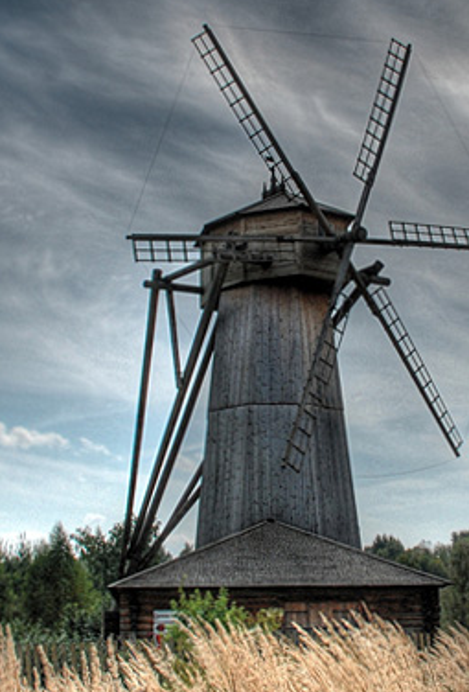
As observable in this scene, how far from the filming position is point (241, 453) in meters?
17.7

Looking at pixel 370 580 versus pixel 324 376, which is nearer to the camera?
pixel 370 580

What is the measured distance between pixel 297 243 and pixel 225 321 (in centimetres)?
212

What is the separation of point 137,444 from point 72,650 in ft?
18.1

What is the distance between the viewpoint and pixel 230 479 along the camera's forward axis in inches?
694

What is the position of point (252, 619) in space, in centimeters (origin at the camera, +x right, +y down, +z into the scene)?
(25, 358, 1238)

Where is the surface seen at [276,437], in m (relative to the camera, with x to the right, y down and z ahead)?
(0.80, 1.70, 17.58)

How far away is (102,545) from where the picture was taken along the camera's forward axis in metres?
37.9

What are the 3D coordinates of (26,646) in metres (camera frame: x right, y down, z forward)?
(-3.13, 4.55, 14.45)

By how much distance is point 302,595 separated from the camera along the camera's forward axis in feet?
49.7

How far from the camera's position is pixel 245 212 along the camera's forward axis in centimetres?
1925

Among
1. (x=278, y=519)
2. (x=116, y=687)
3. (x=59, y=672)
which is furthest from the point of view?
(x=278, y=519)

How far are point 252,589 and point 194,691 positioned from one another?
1081cm

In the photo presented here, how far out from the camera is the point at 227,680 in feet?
15.2

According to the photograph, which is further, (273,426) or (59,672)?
(273,426)

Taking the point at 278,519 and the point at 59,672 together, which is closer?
the point at 59,672

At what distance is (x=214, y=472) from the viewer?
1810cm

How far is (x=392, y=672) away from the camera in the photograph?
13.5 ft

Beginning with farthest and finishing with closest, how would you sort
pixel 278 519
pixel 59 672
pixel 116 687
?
pixel 278 519 > pixel 59 672 > pixel 116 687

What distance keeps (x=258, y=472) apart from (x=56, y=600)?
847 inches

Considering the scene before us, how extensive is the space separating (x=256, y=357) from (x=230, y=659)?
13.6 metres

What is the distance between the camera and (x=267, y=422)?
17701 mm

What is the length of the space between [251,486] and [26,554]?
1576 inches
